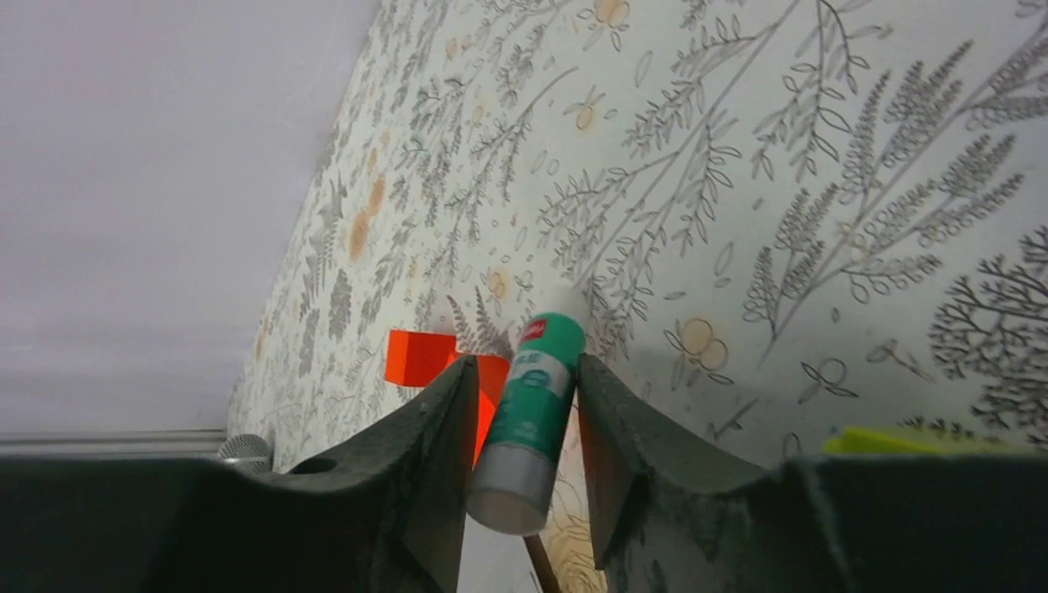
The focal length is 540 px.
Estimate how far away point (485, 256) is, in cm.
24.5
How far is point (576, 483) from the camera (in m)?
0.175
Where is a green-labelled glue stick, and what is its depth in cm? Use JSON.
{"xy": [514, 472], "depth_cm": 11.3}
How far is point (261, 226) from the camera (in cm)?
59.9
